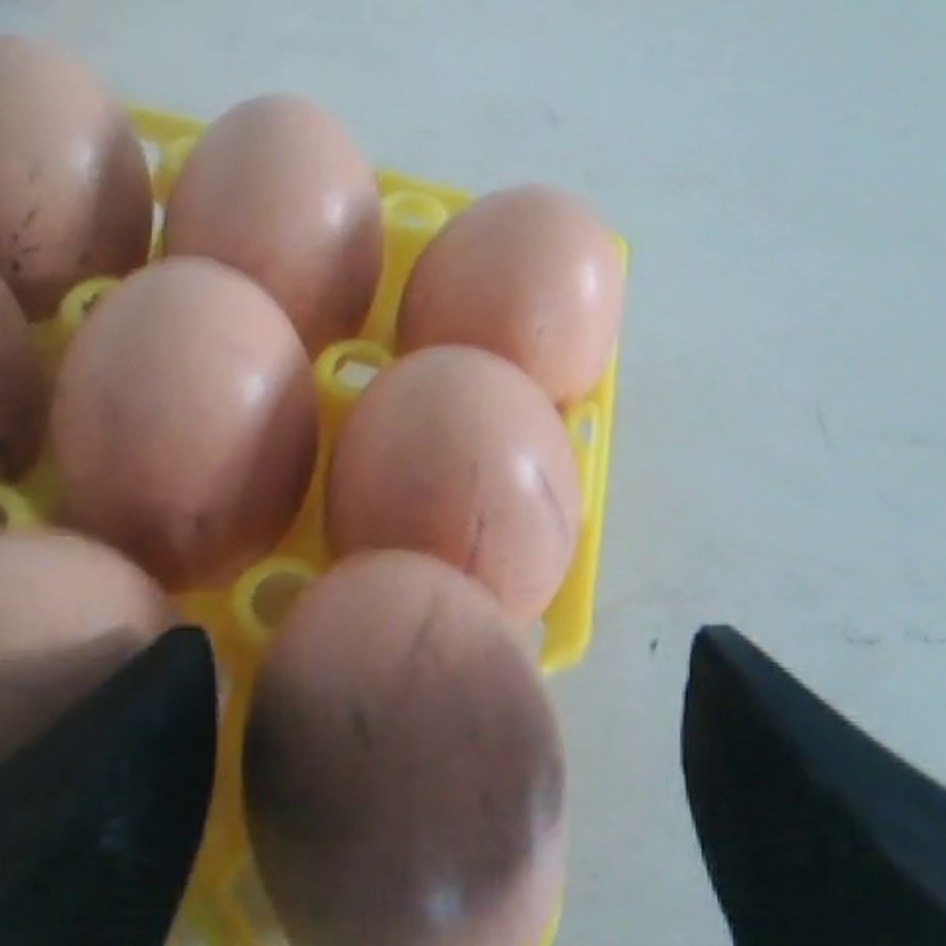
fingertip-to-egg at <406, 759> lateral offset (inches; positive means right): -0.2
